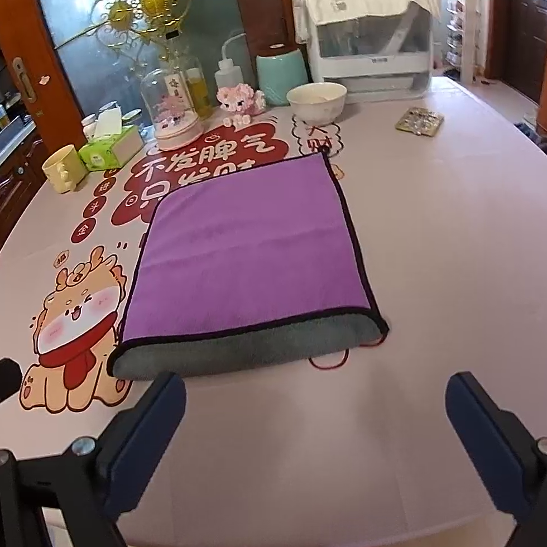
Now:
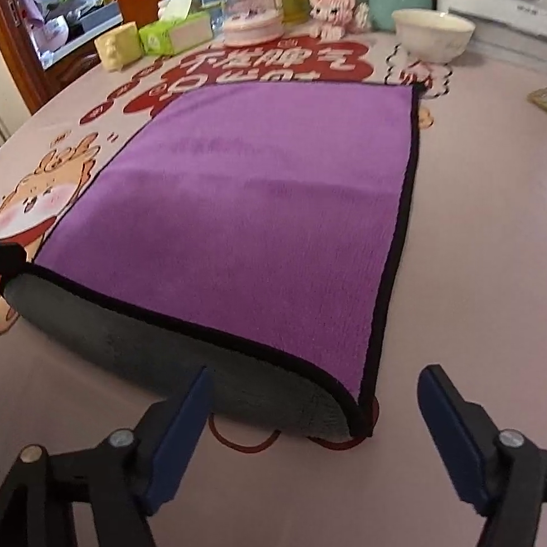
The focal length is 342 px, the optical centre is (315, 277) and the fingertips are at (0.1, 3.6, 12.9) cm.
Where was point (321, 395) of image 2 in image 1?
[361, 317]
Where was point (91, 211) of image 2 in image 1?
[157, 293]
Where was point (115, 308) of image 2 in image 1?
[226, 333]
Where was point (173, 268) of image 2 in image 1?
[246, 301]
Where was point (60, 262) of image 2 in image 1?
[155, 330]
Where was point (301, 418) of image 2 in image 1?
[356, 334]
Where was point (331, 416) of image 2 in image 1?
[369, 326]
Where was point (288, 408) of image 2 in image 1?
[348, 333]
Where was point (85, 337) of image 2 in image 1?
[212, 360]
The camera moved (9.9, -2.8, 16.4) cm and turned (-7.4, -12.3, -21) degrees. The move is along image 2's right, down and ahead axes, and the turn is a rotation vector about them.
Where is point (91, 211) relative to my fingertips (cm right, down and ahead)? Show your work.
Same point in image 1: (157, 293)
Lens distortion: too large to triangulate
Depth by eye: about 25.2 cm
Right of the camera: about -19.9 cm
Down from the camera: about -5.9 cm
Offset = (right, down, depth) - fingertips = (-19.9, -5.9, 25.2) - (0.1, 3.6, 12.9) = (-20.0, -9.5, 12.3) cm
Between the fingers? no
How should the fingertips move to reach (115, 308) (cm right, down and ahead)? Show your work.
Same point in image 1: (226, 333)
Lens distortion: too large to triangulate
Depth by eye: about 18.0 cm
Right of the camera: about -12.1 cm
Down from the camera: about 1.8 cm
Offset = (right, down, depth) - fingertips = (-12.1, 1.8, 18.0) - (0.1, 3.6, 12.9) = (-12.2, -1.8, 5.1) cm
Between the fingers? no
